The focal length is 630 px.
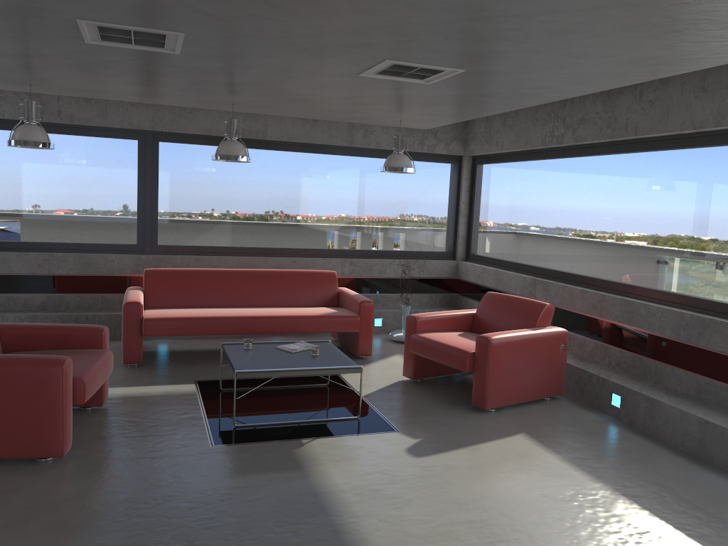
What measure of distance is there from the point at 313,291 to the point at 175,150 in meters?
2.44

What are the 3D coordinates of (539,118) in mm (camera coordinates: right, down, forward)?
(2009, -1766, 7199)

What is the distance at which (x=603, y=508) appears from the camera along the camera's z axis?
3.76m

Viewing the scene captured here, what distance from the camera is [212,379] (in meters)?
5.98

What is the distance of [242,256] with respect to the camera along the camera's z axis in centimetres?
811

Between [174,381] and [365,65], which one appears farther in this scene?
[174,381]

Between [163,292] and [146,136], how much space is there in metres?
2.00

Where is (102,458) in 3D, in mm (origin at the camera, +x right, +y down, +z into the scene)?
(-1697, 1207, 4095)

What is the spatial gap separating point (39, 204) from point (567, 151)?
606 centimetres

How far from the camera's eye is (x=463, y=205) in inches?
353

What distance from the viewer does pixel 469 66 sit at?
13.3ft

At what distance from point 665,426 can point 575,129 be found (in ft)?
10.4

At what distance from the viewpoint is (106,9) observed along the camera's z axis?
125 inches

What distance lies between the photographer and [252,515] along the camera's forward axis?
11.4 ft

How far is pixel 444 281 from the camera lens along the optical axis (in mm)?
9020

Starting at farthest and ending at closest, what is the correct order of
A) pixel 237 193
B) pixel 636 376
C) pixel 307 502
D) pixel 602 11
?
1. pixel 237 193
2. pixel 636 376
3. pixel 307 502
4. pixel 602 11

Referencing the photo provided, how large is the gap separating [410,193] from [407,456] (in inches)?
199

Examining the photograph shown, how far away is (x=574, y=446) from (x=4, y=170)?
666cm

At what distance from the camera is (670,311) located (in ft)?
17.7

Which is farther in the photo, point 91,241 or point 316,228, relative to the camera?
point 316,228

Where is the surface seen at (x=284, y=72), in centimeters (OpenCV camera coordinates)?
(-58, -145, 454)

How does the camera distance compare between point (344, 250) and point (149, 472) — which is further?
point (344, 250)

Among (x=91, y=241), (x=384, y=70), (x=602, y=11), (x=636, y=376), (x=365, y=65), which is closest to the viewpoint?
(x=602, y=11)
